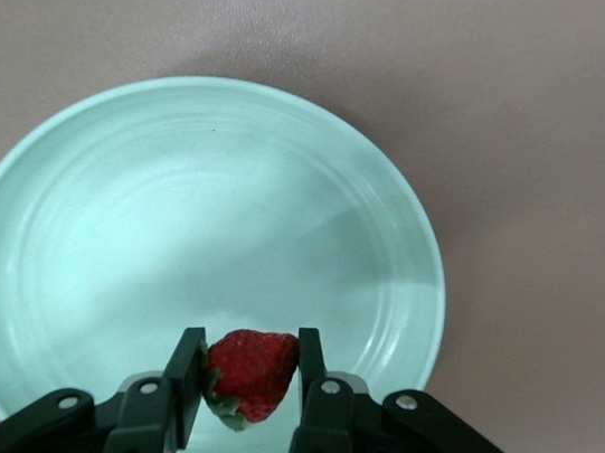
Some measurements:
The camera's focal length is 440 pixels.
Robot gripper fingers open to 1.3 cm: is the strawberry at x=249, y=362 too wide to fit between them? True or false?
True.
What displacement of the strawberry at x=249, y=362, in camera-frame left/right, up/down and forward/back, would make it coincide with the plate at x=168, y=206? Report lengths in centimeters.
3.8 cm to the left, then 4.8 cm up, then 4.9 cm forward.
